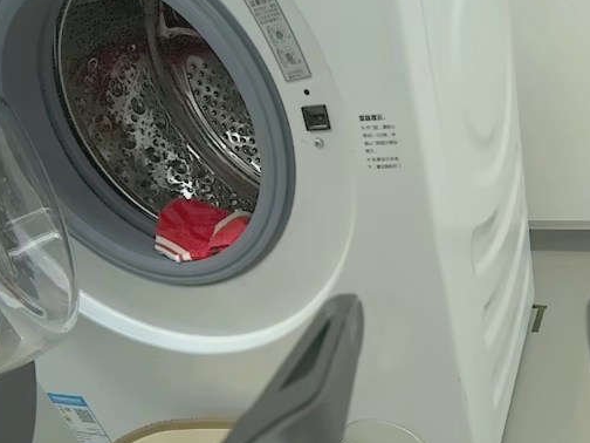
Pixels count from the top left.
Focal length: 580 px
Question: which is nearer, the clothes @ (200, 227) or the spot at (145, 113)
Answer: The clothes @ (200, 227)

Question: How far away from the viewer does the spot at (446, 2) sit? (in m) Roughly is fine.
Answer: Roughly 0.51 m

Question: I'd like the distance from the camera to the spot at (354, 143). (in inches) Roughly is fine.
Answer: Roughly 19 in

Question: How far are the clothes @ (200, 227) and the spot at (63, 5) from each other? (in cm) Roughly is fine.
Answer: Roughly 24 cm

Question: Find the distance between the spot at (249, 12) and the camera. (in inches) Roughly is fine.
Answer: Roughly 19 in

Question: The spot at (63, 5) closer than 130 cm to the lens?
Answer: Yes

